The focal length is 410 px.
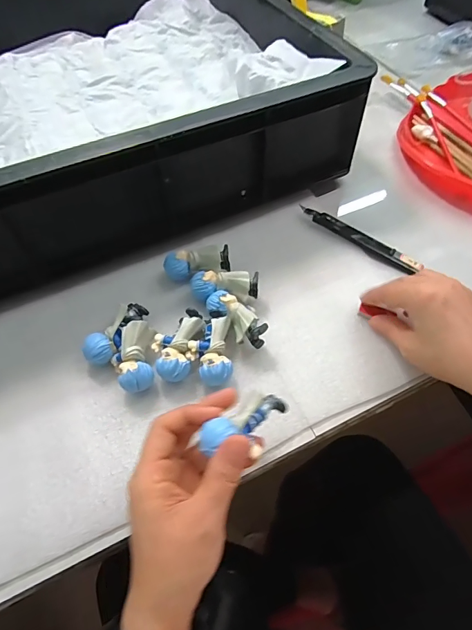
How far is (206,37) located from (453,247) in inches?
16.44

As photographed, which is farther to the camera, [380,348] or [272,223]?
[272,223]

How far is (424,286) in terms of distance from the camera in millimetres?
303

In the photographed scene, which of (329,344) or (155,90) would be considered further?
(155,90)

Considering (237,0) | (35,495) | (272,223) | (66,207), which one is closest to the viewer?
(35,495)

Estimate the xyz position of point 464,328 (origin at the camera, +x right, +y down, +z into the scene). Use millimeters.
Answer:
(160, 10, 282)

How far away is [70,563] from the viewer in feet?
0.905

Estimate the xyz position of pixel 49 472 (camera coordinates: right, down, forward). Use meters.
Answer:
(-0.139, 0.117, 0.301)

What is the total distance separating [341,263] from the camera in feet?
1.336

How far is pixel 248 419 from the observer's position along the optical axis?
26.9 centimetres

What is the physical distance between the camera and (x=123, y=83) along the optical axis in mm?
489

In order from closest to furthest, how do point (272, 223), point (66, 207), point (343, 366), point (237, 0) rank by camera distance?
point (343, 366)
point (66, 207)
point (272, 223)
point (237, 0)

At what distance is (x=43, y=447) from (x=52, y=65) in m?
0.467

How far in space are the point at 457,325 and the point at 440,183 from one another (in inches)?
9.95

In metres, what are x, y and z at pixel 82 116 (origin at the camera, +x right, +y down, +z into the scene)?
(-0.168, -0.217, 0.451)

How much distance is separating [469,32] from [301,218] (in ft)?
1.511

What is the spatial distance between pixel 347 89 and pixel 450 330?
246mm

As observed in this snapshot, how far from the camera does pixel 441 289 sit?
29.5 centimetres

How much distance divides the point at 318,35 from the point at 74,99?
0.278 metres

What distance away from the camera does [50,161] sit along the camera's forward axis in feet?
1.016

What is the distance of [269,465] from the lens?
0.314 meters

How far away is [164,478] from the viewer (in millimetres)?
243

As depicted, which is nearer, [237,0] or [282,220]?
[282,220]
